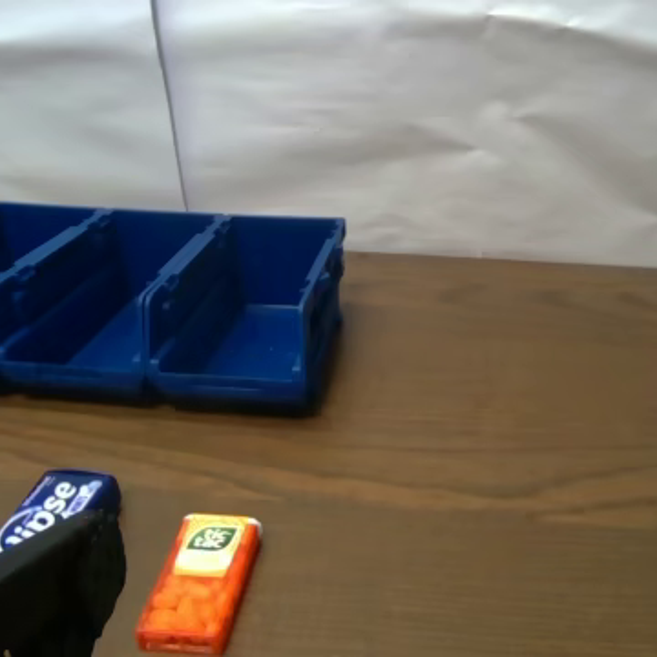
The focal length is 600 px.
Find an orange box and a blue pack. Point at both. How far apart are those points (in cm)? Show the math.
Orange box: pixel (192, 608), depth ≈ 25.4 cm
Blue pack: pixel (70, 491), depth ≈ 29.7 cm
Offset in the image plane ≈ 8.6 cm
Depth offset = 29.7 − 25.4 = 4.3 cm
Straight-line distance = √(offset in the image plane² + depth offset²) = √(8.6² + 4.3²) = 9.6 cm
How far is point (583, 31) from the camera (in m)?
0.500
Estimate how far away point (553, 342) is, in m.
0.478
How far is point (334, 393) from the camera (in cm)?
41.4
